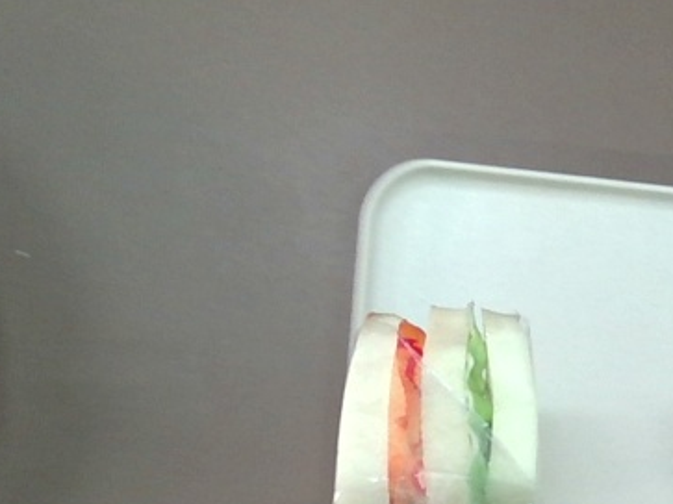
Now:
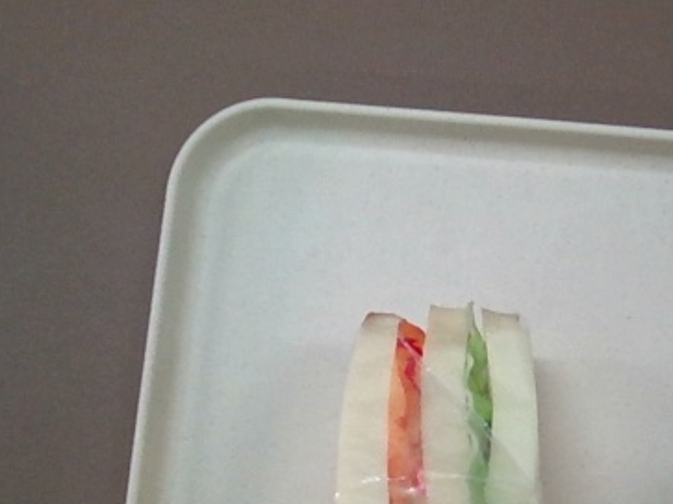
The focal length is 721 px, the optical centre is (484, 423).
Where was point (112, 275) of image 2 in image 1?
[316, 277]
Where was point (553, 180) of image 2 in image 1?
[610, 216]
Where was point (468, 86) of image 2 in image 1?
[554, 148]
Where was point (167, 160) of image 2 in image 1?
[350, 196]
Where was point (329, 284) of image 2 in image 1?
[467, 285]
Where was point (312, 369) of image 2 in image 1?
hidden
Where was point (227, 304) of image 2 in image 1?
[399, 298]
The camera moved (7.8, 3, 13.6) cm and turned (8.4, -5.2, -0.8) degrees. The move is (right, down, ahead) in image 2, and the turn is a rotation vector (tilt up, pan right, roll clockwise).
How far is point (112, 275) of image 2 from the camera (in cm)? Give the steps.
In image 1: (316, 277)
Lens distortion: small
Corrected for the turn = (316, 277) rotated by (-8.4, 5.2, 0.8) degrees = (388, 384)
Parallax in x = 388 - 112 = 276 px
Pixels from centre = 388 - 484 = -96 px
Depth = (focal length * move right - pixels from centre * move ahead) / parallax = (721 * 7.8 - (-96) * 13.6) / 276 = (5623.8 - (-1305.6)) / 276 = 6929.4 / 276 = 25.1 cm
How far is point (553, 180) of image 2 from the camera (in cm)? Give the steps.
In image 1: (610, 216)
Lens distortion: small
Corrected for the turn = (610, 216) rotated by (-8.4, 5.2, 0.8) degrees = (676, 326)
Parallax in y = 326 - 180 = 146 px
Pixels from centre = 326 - 423 = -97 px
Depth = (focal length * move down - pixels from centre * move ahead) / parallax = (721 * 3 - (-97) * 13.6) / 146 = (2163 - (-1319.2)) / 146 = 3482.2 / 146 = 23.9 cm
